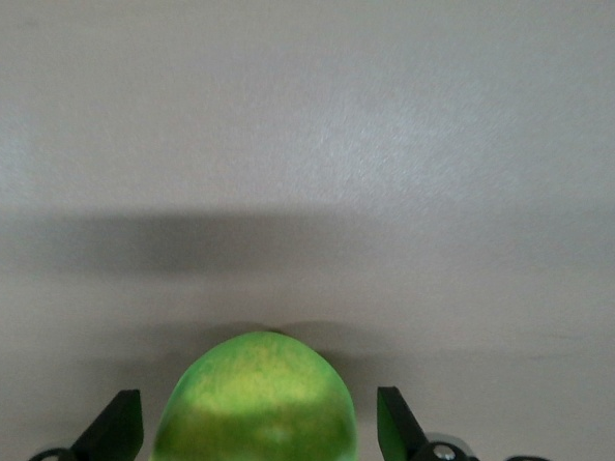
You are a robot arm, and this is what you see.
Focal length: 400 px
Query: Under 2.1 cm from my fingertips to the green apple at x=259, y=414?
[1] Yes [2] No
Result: [2]
